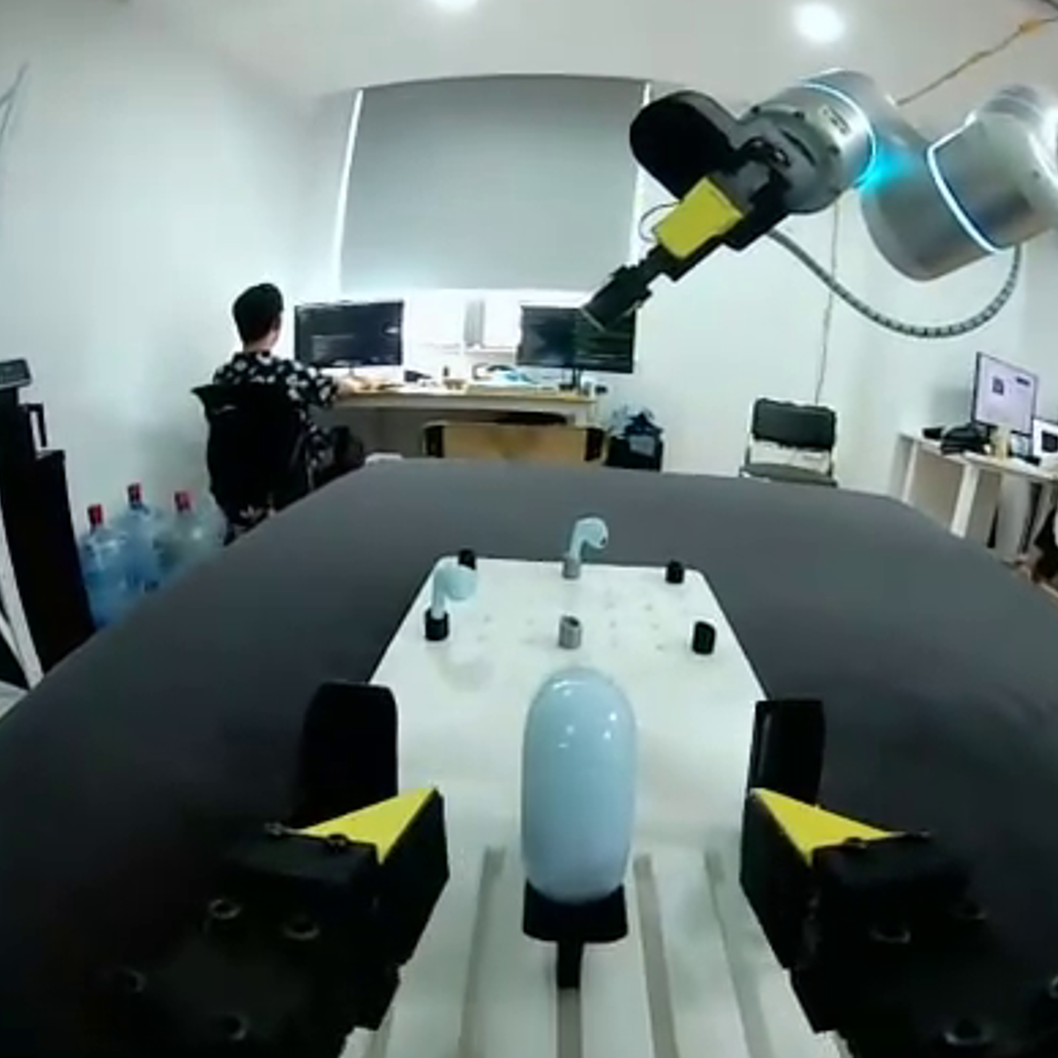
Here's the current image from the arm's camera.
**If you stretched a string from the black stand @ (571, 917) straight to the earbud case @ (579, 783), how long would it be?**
~2.9cm

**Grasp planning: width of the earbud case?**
2.2cm, roughly.

